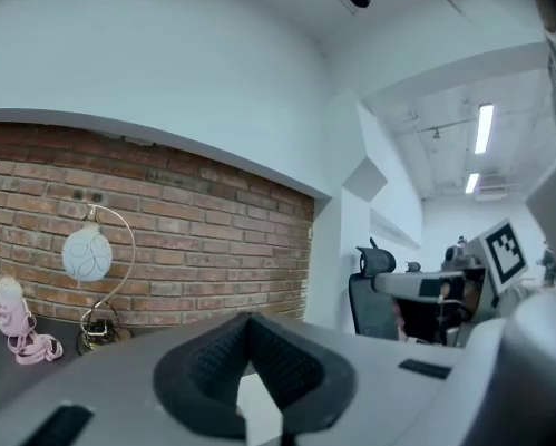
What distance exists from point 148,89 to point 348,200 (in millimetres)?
1058

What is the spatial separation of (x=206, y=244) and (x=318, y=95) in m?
1.188

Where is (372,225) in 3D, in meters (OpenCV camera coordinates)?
(0.990, 0.023, 1.688)

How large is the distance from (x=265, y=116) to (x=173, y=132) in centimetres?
41.5

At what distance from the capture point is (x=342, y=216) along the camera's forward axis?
914mm

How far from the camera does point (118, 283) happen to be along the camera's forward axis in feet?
1.279

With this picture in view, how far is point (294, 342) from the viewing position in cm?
6.4

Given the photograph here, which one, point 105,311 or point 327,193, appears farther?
point 327,193

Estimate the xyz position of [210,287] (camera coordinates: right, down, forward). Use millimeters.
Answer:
(-266, 257, 606)

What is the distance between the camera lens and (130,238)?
0.434 metres

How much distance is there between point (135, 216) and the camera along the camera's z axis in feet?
1.470

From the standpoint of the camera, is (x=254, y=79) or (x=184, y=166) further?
(x=254, y=79)

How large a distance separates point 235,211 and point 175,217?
0.253 meters

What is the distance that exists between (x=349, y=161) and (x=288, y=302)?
854 millimetres

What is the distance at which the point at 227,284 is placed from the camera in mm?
658

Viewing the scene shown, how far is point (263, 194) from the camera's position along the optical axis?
0.813m

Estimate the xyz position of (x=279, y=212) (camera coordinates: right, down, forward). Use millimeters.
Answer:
(6, -55, 871)

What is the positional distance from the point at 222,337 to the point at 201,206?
618 millimetres

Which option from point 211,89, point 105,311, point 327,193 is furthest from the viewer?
point 327,193

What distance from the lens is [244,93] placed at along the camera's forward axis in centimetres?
61.6

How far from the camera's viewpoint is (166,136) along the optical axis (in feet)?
1.430

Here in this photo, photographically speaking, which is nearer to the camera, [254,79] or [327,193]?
[254,79]

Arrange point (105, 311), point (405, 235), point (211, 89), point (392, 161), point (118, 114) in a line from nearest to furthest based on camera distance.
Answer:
1. point (118, 114)
2. point (105, 311)
3. point (211, 89)
4. point (392, 161)
5. point (405, 235)
